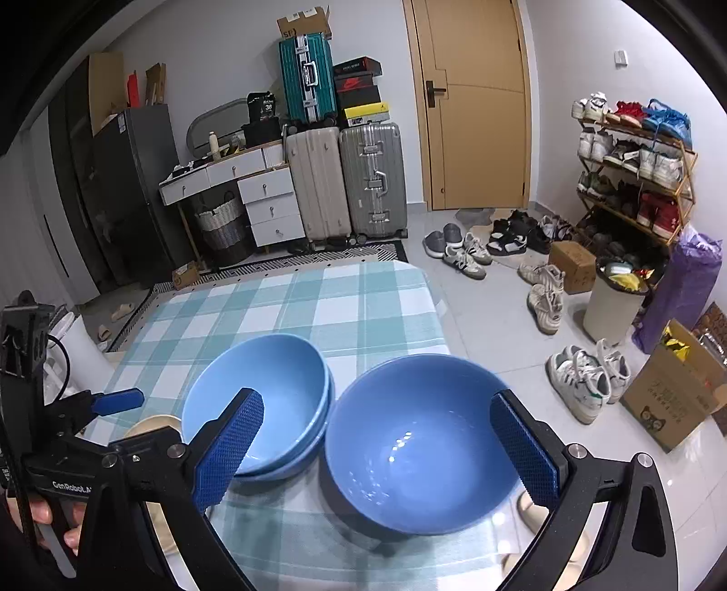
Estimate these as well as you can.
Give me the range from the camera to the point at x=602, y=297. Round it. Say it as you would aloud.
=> three feet
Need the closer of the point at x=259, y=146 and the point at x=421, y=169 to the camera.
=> the point at x=259, y=146
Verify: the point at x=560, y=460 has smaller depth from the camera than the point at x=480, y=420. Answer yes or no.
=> yes
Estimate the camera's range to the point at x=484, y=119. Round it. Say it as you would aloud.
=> six feet
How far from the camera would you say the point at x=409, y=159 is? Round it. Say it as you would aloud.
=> seven feet
